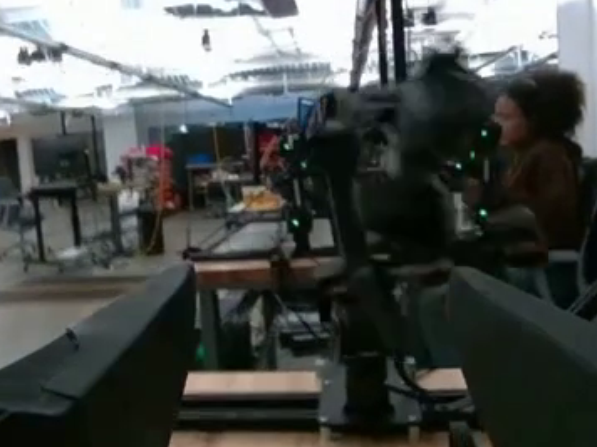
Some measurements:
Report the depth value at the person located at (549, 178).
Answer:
184.2 cm
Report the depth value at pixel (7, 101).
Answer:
526.9 cm
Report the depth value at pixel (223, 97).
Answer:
532.1 cm
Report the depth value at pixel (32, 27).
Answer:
496.9 cm
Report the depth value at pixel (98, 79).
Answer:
530.6 cm
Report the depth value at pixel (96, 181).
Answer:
538.1 cm
